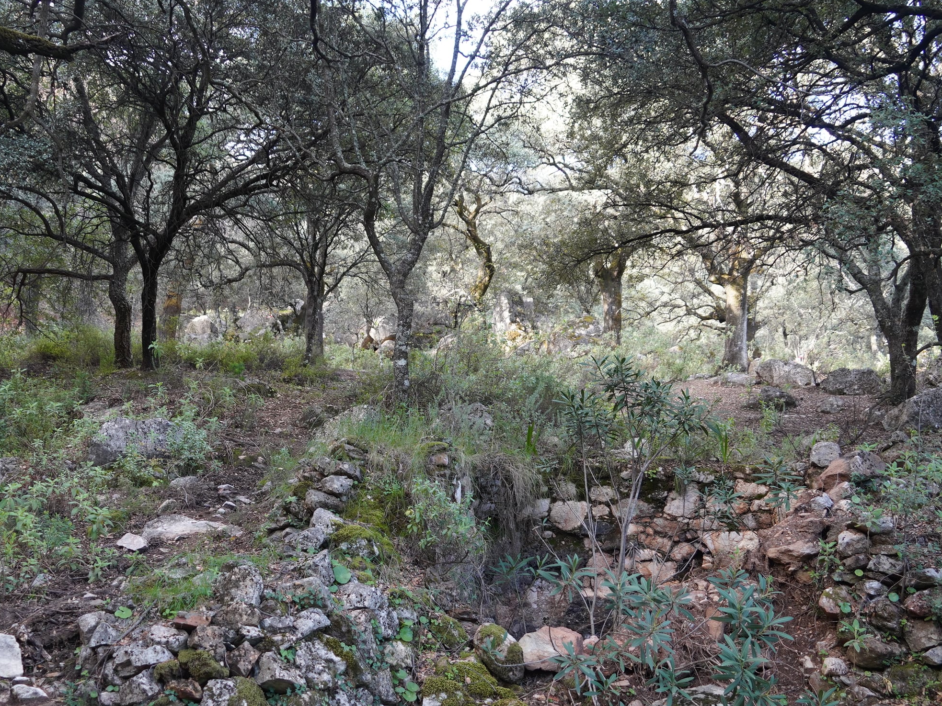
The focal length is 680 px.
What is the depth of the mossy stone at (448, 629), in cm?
441.8
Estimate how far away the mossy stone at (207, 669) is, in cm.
323.0
